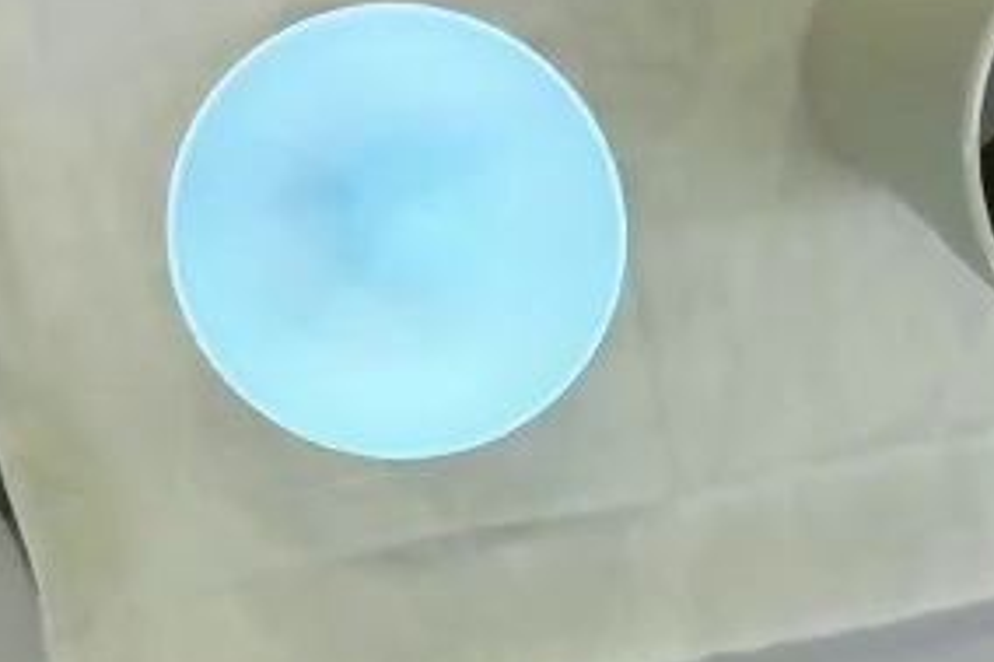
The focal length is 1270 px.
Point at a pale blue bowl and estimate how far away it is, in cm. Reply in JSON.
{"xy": [397, 215], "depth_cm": 33.4}
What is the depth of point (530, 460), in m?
0.382
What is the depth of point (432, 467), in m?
0.382
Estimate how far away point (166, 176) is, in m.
0.344
